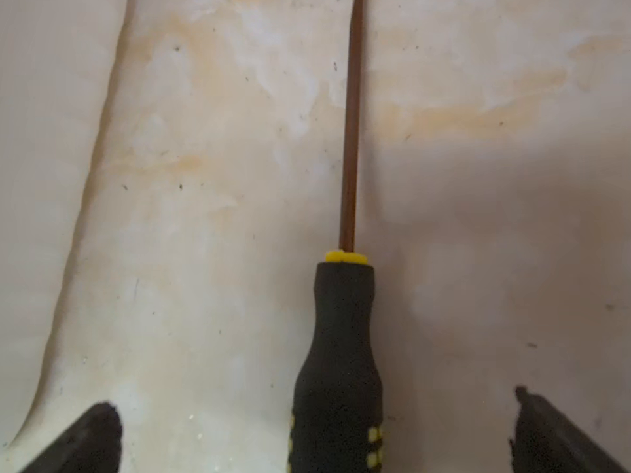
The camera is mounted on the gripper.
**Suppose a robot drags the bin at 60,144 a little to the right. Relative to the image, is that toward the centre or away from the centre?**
toward the centre

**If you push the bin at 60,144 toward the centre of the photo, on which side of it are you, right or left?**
left

